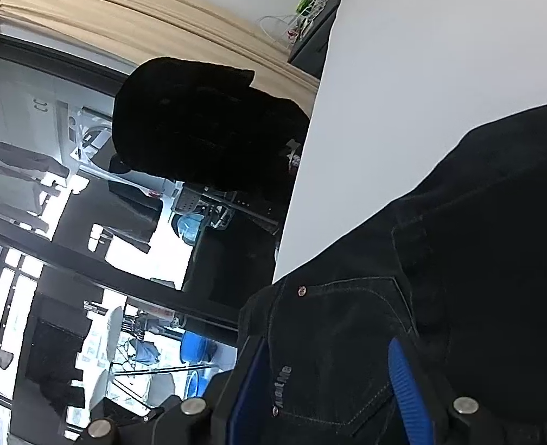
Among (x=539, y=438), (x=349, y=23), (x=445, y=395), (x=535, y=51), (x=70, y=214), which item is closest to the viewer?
(x=539, y=438)

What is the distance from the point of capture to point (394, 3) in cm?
62.6

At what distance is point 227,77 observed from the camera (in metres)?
1.439

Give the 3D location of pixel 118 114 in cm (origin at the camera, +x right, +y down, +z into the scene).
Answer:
(-72.7, -50.1, 137.6)

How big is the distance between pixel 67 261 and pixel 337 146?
4.108ft

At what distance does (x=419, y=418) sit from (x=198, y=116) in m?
1.479

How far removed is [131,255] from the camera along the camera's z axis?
2.762 m

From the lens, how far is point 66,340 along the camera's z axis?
2088mm

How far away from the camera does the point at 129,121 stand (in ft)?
4.540

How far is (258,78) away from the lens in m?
1.779

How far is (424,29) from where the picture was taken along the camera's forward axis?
1.486 feet

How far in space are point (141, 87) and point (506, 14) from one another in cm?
143.5

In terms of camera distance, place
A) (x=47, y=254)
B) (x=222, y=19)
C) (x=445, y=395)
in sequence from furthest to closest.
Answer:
1. (x=222, y=19)
2. (x=47, y=254)
3. (x=445, y=395)

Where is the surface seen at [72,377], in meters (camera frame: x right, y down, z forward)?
(-1.550, 1.079, 1.971)

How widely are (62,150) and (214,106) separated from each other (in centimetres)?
187.7

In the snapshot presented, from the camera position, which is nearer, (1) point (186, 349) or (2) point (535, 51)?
(2) point (535, 51)

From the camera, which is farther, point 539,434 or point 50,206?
point 50,206

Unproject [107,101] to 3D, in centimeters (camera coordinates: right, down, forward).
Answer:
(-112.5, -81.1, 193.7)

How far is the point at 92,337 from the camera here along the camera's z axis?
7.236ft

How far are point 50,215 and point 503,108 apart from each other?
2895 mm

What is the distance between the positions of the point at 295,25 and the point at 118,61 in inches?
42.74

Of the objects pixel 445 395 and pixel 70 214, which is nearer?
pixel 445 395

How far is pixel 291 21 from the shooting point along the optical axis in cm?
193.7
